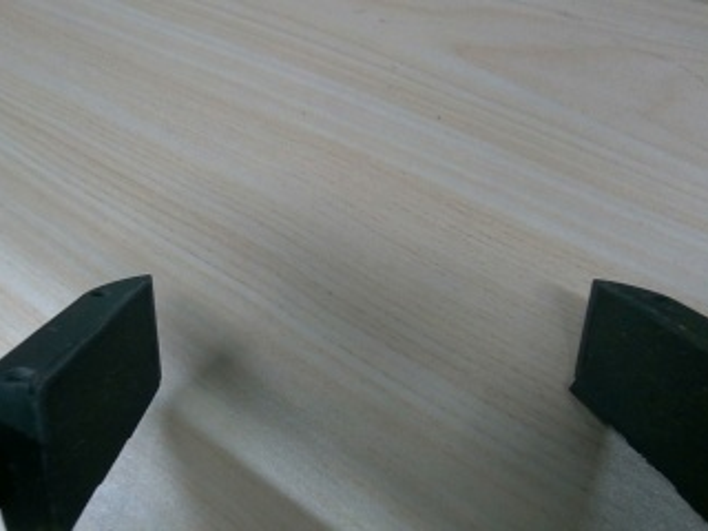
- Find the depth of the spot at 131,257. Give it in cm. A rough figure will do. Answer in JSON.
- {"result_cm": 12}
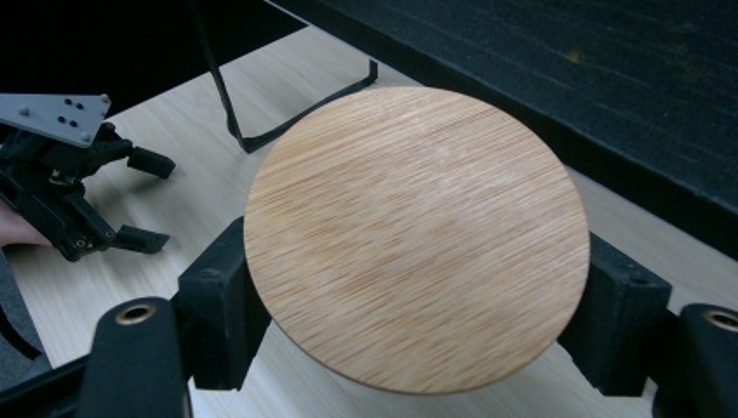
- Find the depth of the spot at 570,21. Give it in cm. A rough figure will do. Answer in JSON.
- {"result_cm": 16}
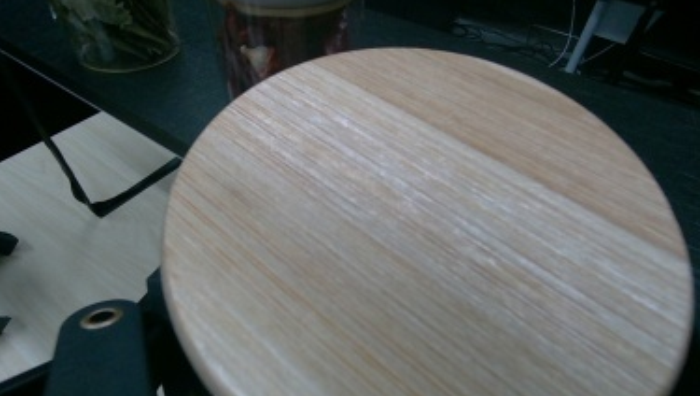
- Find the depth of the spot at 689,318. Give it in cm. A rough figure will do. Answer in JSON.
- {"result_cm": 6}
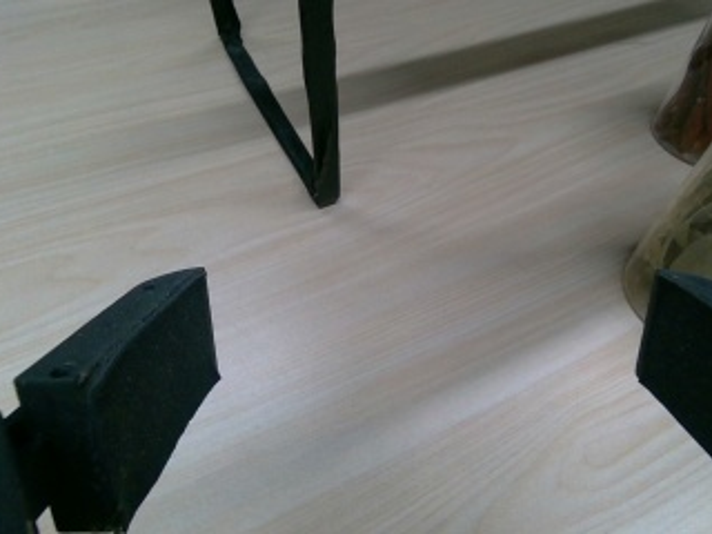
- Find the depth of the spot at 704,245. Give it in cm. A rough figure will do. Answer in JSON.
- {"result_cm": 17}
